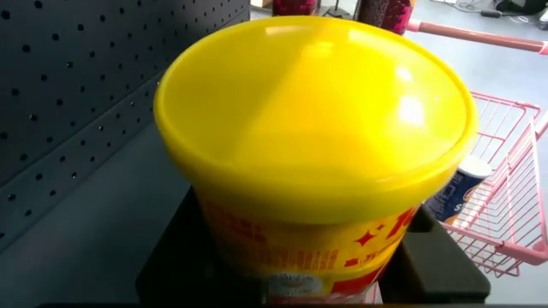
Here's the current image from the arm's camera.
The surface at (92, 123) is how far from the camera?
I'd estimate 29.8 cm.
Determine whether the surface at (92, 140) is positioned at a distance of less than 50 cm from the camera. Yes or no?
Yes
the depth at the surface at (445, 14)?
Estimated at 377.1 cm.
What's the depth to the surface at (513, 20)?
Maybe 389.4 cm.
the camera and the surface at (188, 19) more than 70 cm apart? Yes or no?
No
